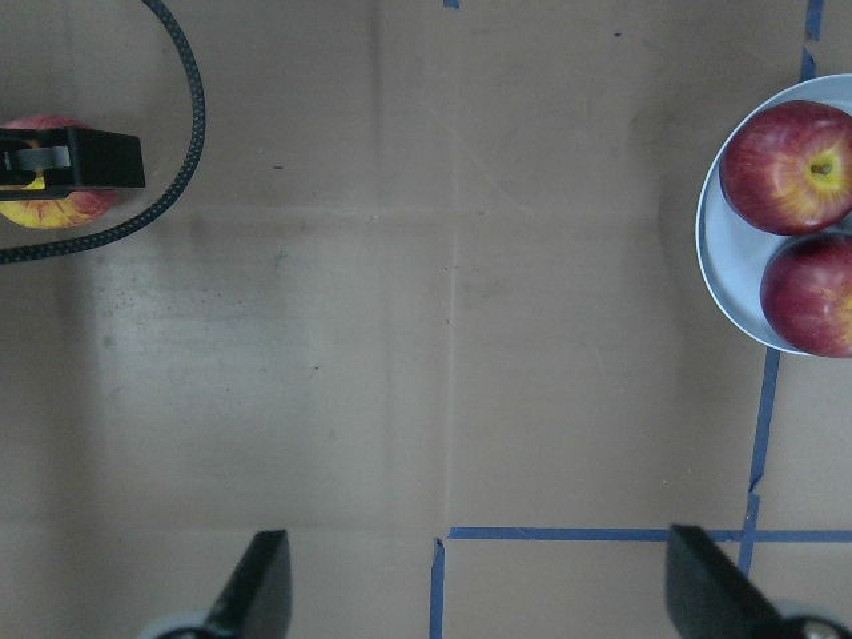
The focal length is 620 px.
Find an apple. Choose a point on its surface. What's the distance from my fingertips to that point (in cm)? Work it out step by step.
Where the fingertips would meet: pixel (475, 546), depth ~ 16.0 cm
Apple: pixel (786, 167), depth ~ 34.8 cm
Forward = object depth - fingertip depth = 34.8 - 16.0 = 18.8 cm
Right of the fingertips ~ 18.9 cm
Down from the fingertips ~ -14.4 cm
Total distance = sqrt(forward**2 + right**2 + down**2) = sqrt(18.8**2 + 18.9**2 + (-14.4)**2) = 30.3 cm
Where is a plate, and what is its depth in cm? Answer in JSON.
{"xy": [735, 252], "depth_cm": 41.8}
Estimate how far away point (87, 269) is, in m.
0.43
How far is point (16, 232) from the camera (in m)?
0.42
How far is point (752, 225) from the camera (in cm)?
38.9
